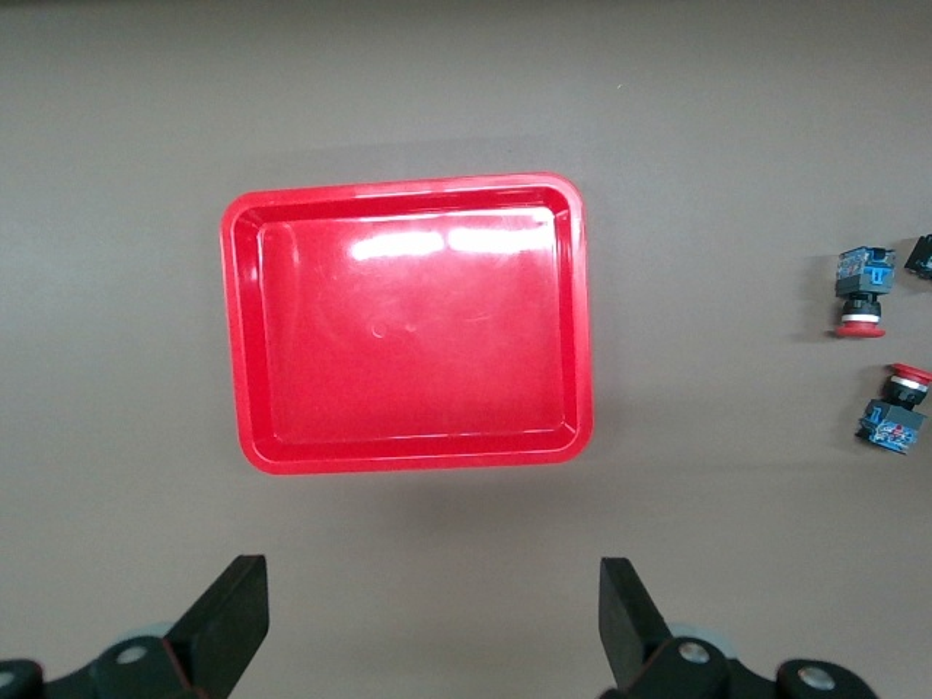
to point at the red tray located at x=408, y=324 how must the gripper move in left right and up down
No need to be exact. Answer: 0.05 meters left; 0.06 meters up
Compute the distance along the gripper's forward axis from the finger tips to the red tray located at x=408, y=324. No need to be exact. Answer: 0.39 meters
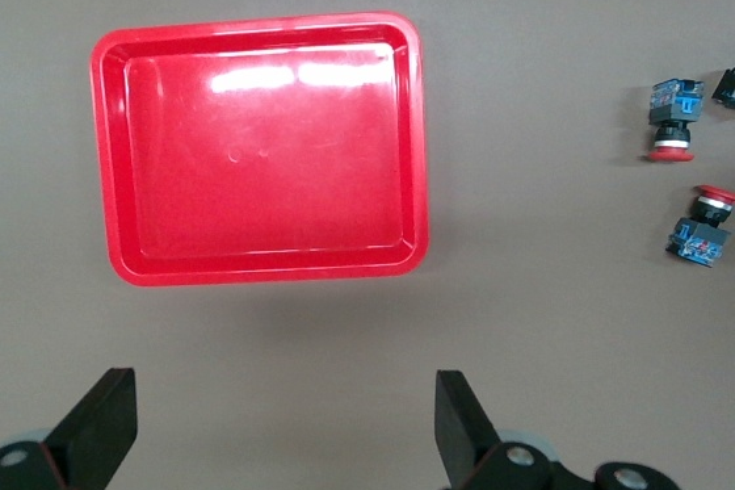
to point at the red tray located at x=263, y=149 how must the gripper move in left right and up down
No need to be exact. Answer: 0.05 meters left; 0.07 meters up
Compute the distance along the gripper's forward axis from the finger tips to the red tray located at x=263, y=149. No need to be exact. Answer: 0.38 meters
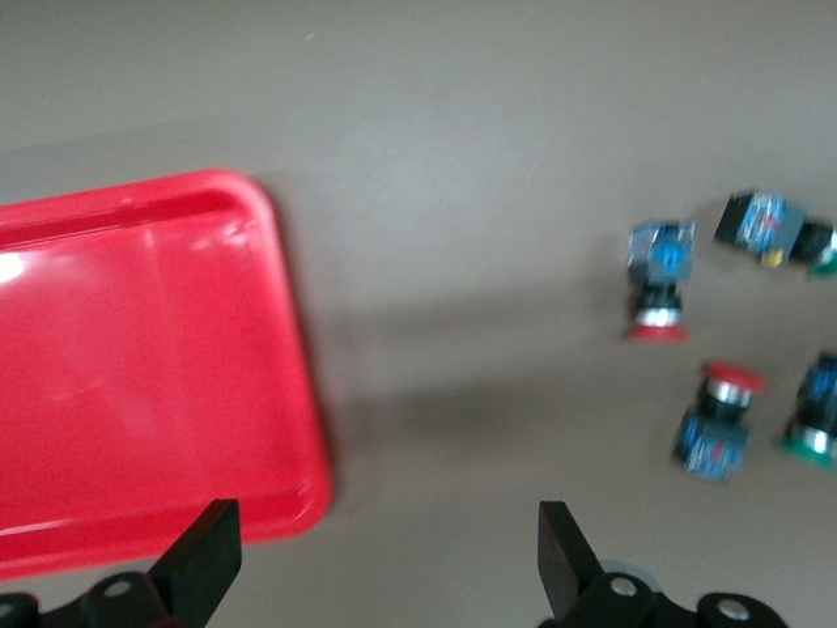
to point at the red buttons located at x=661, y=281 how must the gripper move in left right and up down
No need to be exact. Answer: 0.17 meters right; 0.07 meters up
Compute the distance along the gripper's forward axis from the finger tips to the red buttons located at x=661, y=281. No need to be exact. Answer: 0.18 meters
